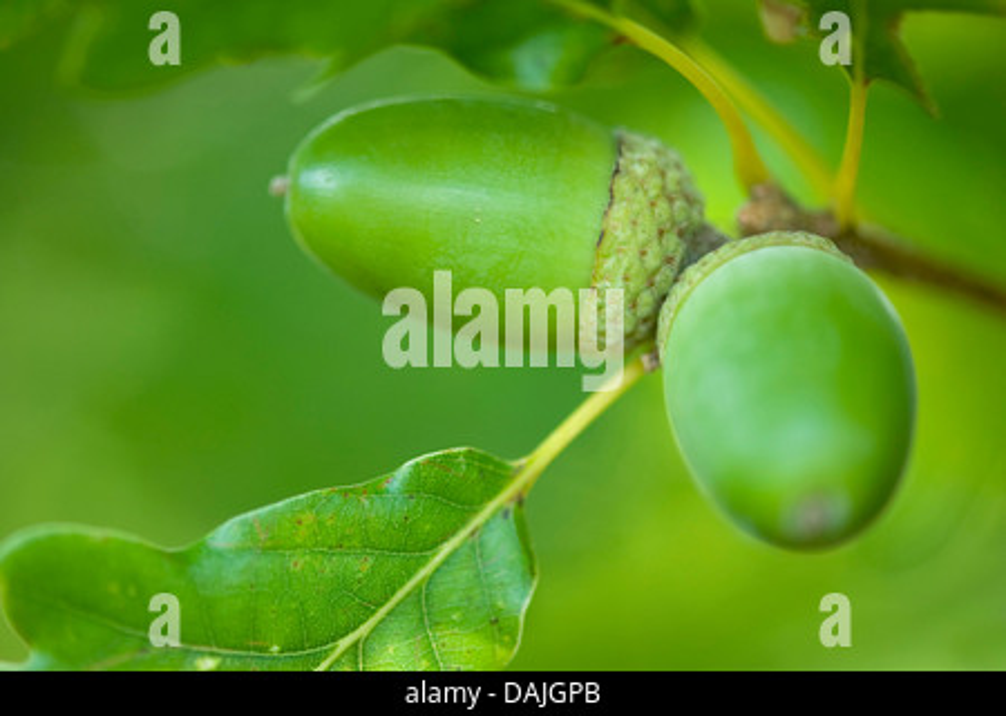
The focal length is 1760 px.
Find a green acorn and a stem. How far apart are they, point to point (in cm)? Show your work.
Green acorn: pixel (492, 202), depth ~ 11.2 cm
Stem: pixel (765, 117), depth ~ 13.0 cm
Difference across the image ~ 2.2 cm
Depth difference = 13.0 - 11.2 = 1.8 cm
Total distance = sqrt(difference across the image**2 + depth difference**2) = sqrt(2.2**2 + 1.8**2) = 2.8 cm
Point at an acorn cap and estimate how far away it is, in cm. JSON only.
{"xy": [644, 231], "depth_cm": 11.6}
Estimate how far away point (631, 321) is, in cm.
11.6
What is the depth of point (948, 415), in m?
0.17
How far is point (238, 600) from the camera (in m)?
0.11
